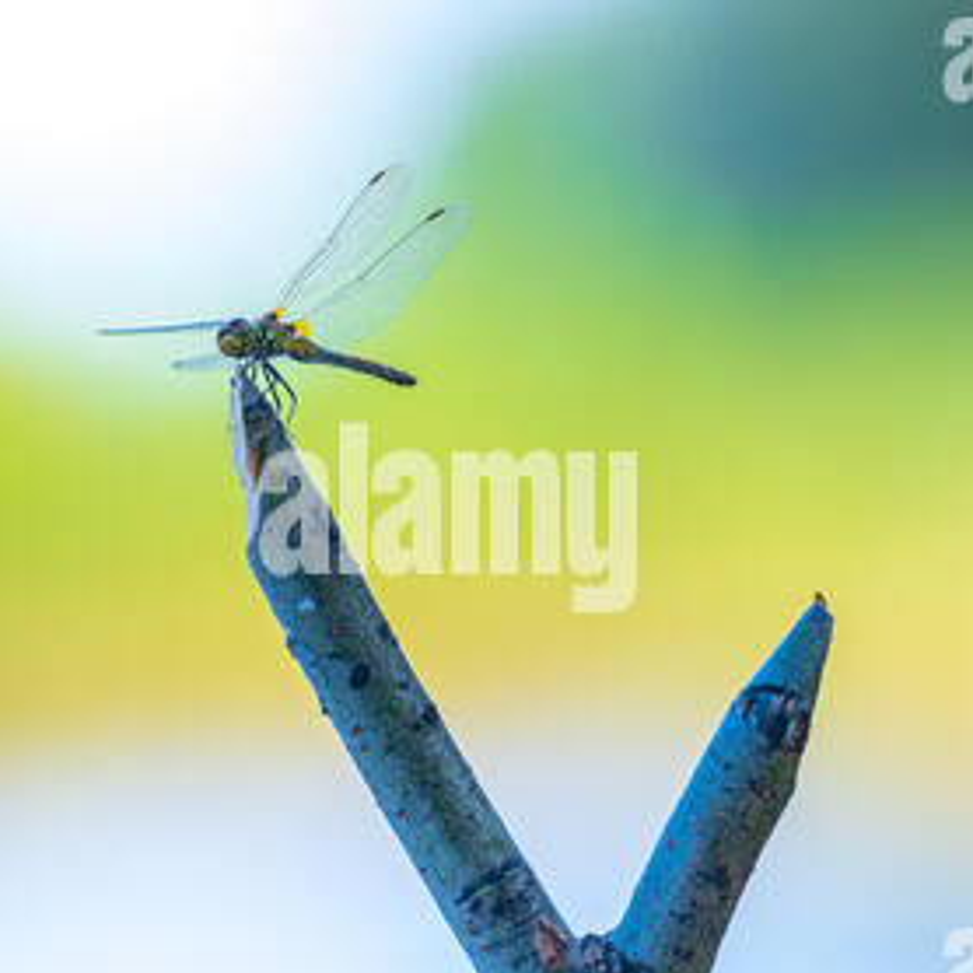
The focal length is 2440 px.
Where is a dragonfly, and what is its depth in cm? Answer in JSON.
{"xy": [327, 295], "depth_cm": 31.4}
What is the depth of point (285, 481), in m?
0.203
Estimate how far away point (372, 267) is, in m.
0.323
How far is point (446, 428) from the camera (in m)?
0.380
